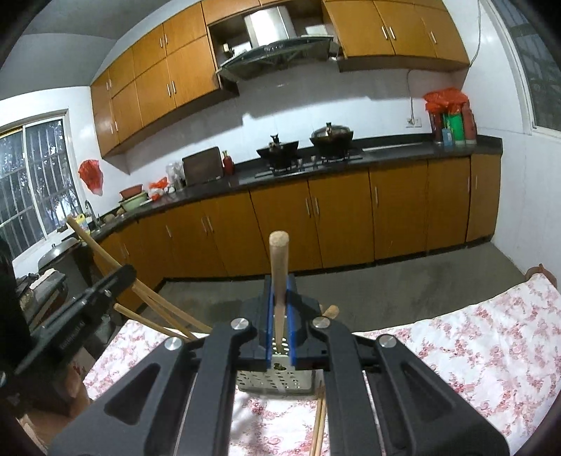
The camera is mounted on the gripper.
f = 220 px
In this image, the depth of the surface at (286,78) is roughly 150 cm.
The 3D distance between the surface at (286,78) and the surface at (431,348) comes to 194 cm.
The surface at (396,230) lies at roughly 131 cm from the camera.
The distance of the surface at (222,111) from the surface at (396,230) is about 175 cm.
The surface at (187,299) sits 164 cm from the camera.
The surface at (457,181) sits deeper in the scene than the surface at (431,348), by 79 cm.
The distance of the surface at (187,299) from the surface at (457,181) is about 226 cm.
